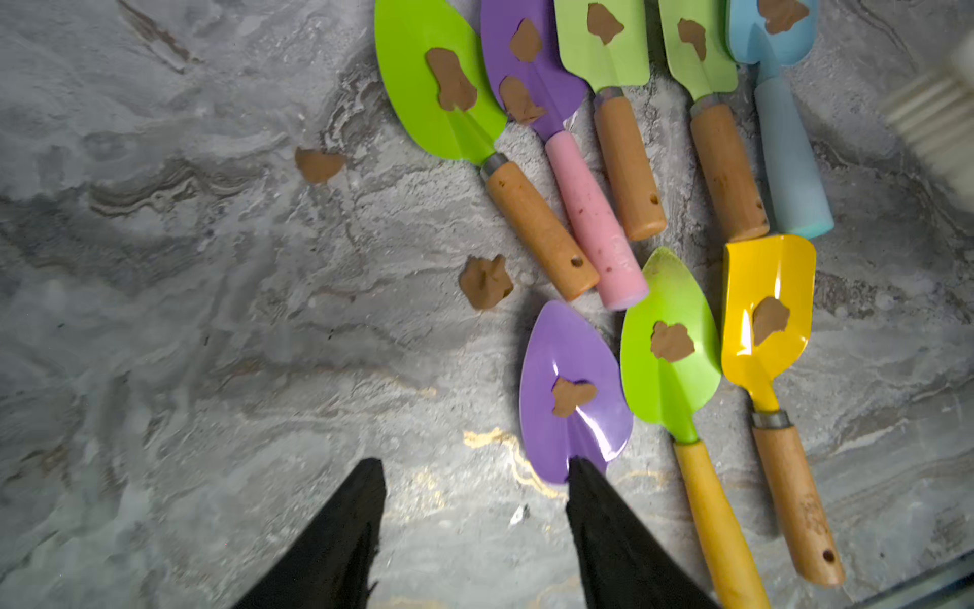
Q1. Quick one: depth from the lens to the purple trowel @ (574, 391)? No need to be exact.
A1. The z-distance from the camera to the purple trowel @ (574, 391) is 8 in.

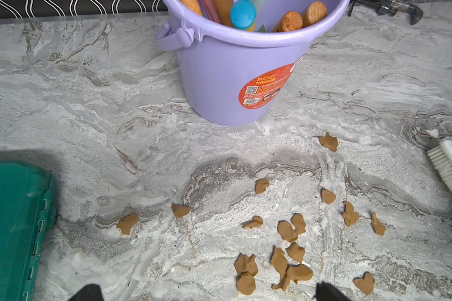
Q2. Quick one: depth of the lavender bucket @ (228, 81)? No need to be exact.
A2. The z-distance from the camera to the lavender bucket @ (228, 81) is 10 in.

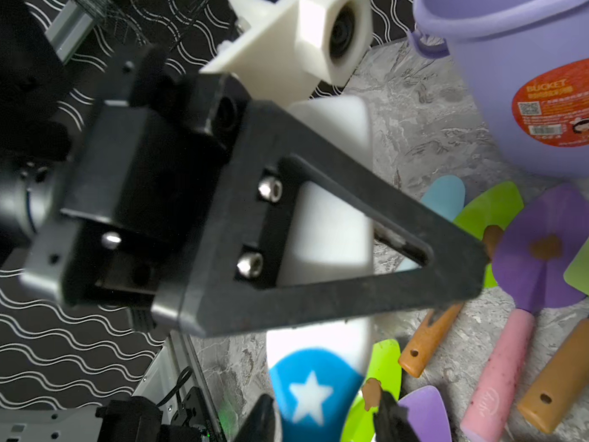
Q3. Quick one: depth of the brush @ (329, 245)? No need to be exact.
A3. The z-distance from the camera to the brush @ (329, 245) is 3 in.

